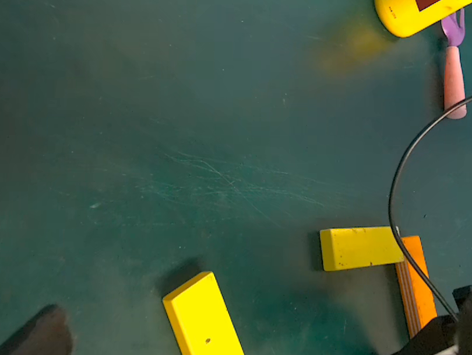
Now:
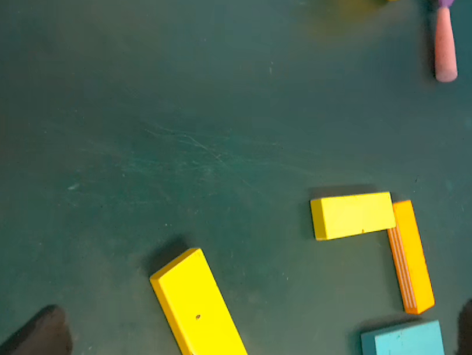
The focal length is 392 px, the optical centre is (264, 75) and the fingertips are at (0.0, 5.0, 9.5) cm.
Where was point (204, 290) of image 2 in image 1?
[214, 313]
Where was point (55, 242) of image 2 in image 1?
[75, 258]
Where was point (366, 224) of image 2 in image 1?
[374, 257]
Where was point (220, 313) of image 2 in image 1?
[229, 338]
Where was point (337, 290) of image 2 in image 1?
[344, 323]
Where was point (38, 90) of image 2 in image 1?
[68, 112]
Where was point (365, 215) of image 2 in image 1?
[373, 248]
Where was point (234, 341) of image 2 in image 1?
out of view
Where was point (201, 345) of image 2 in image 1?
out of view
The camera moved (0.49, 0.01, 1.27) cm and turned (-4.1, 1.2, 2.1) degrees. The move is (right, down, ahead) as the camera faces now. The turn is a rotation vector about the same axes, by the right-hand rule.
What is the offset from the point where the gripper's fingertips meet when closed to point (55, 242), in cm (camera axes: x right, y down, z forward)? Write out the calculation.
Same point in image 1: (75, 258)
Lens distortion: small
Without the rotation = (75, 258) rotated by (4.1, -1.2, -2.1) degrees = (77, 233)
Disparity in x = 77 - 55 = 22 px
Pixels from centre = 77 - 264 = -187 px
Depth = (focal length * move right - pixels from centre * move ahead) / disparity = (392 * 0.49 - (-187) * 1.27) / 22 = (192.08 - (-237.49)) / 22 = 429.57 / 22 = 19.5 cm
Right of the camera ≈ -10.4 cm
Down from the camera ≈ 7.7 cm
Offset = (right, down, depth) - fingertips = (-10.4, 7.7, 19.5) - (0.0, 5.0, 9.5) = (-10.4, 2.7, 10.0) cm
Would closing now pinch that exact spot? no
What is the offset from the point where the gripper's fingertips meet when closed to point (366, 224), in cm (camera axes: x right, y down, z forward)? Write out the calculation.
Same point in image 1: (374, 257)
Lens distortion: small
Without the rotation = (374, 257) rotated by (4.1, -1.2, -2.1) degrees = (368, 219)
Disparity in y = 219 - 224 = -5 px, too small to triangulate
Depth by eye ≈ 31.6 cm
Right of the camera ≈ 8.2 cm
Down from the camera ≈ 11.2 cm
Offset = (right, down, depth) - fingertips = (8.2, 11.2, 31.6) - (0.0, 5.0, 9.5) = (8.2, 6.2, 22.1) cm
Would closing now pinch that exact spot? no
